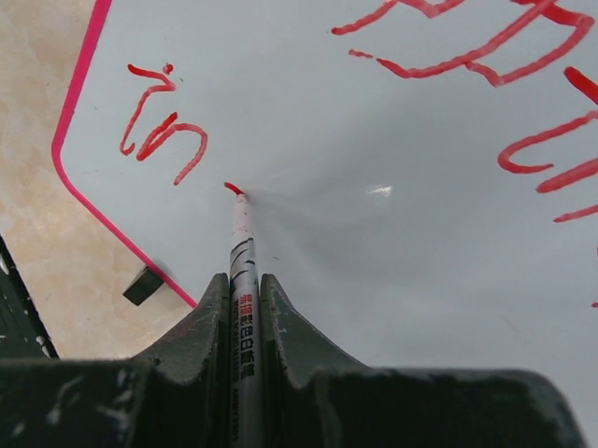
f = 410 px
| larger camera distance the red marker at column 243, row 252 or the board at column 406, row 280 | The board |
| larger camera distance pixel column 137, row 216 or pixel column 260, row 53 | Pixel column 137, row 216 |
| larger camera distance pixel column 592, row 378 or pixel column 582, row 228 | Pixel column 592, row 378 |
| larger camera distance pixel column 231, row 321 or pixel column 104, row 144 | Pixel column 104, row 144 |
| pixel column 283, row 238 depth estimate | 19.4 cm |
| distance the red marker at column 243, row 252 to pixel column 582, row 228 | 11.3 cm |
